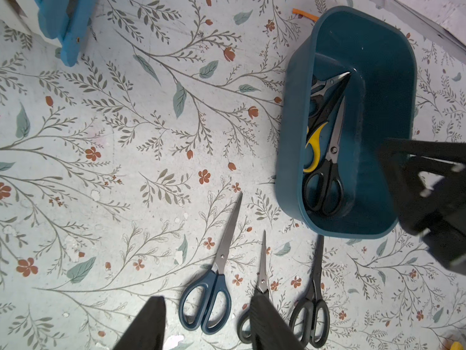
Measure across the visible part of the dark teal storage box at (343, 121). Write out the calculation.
Real size ≈ 16.7 cm
Edge pixels: (282, 115), (410, 129)
Apparent size = sqrt((410 - 282)^2 + (129 - 115)^2) = 129 px
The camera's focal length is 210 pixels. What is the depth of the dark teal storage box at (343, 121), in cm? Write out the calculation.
Depth = focal length * real size / apparent size = 210 * 16.7 / 129 = 27.2 cm
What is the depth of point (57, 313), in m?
0.216
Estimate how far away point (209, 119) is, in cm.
25.2
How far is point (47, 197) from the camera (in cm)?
21.2
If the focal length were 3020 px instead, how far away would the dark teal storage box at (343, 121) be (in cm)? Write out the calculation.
Depth = focal length * real size / apparent size = 3020 * 16.7 / 129 = 391.0 cm
